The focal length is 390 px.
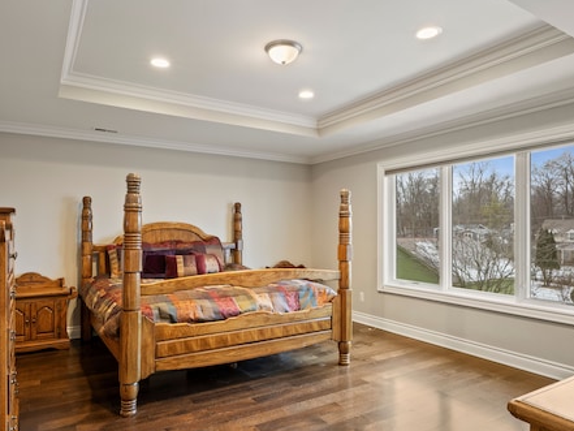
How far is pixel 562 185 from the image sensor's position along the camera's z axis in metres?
3.51

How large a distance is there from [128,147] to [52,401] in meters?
2.95

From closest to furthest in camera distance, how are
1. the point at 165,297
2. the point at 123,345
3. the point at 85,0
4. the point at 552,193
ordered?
the point at 85,0
the point at 123,345
the point at 165,297
the point at 552,193

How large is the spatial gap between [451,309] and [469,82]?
7.46ft

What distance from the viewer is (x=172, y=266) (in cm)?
420

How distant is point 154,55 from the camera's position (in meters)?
2.91

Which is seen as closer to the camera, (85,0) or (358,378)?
(85,0)

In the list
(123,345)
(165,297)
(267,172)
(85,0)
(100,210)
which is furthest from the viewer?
(267,172)

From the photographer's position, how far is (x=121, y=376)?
8.37 ft

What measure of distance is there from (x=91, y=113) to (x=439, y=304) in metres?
4.04

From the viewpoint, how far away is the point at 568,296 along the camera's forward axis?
3.45 meters

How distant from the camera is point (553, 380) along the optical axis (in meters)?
3.27

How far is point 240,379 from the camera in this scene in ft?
10.6

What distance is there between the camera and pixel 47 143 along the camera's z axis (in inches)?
167

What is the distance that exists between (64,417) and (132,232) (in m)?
1.31

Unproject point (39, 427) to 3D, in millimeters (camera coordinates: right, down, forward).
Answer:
(-1561, 1337, 2339)

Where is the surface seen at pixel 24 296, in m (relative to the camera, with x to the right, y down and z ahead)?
(-2.57, 0.79, 3.67)

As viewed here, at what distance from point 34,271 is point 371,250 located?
3.94 meters

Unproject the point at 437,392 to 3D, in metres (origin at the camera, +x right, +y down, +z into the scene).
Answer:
(1.15, 1.36, 3.00)

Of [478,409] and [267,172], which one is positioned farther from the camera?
[267,172]

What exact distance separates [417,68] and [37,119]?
143 inches

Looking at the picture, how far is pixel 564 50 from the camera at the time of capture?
2.62m

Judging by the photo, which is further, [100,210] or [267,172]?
[267,172]
